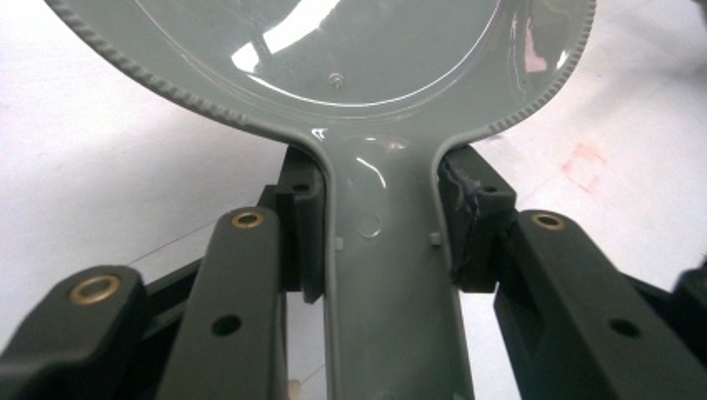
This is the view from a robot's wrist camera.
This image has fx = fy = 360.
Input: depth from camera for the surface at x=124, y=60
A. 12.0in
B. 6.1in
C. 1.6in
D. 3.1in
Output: D. 3.1in
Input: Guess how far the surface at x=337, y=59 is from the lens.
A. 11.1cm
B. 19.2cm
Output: A. 11.1cm
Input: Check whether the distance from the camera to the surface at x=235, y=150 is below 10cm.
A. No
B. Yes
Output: A. No
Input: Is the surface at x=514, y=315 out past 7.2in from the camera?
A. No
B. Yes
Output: A. No
